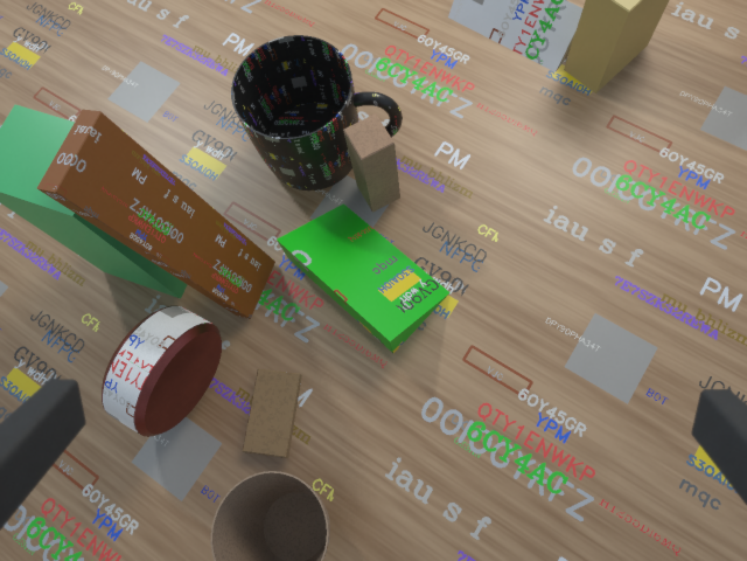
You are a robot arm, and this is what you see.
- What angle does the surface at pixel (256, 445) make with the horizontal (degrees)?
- 1°
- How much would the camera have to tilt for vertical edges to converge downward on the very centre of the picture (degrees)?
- 20°
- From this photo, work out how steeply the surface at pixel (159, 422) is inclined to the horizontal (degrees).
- 90°
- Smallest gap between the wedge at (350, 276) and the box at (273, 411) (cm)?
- 5.7 cm
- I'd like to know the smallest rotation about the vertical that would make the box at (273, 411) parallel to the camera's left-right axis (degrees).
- 83°
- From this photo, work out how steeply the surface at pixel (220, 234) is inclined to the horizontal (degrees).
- 73°
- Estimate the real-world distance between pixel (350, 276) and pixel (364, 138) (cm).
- 9.8 cm
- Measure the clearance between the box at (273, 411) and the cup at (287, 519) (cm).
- 2.1 cm
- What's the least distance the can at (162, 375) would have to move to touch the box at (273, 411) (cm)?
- 2.8 cm
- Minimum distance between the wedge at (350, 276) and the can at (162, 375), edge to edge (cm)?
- 7.3 cm
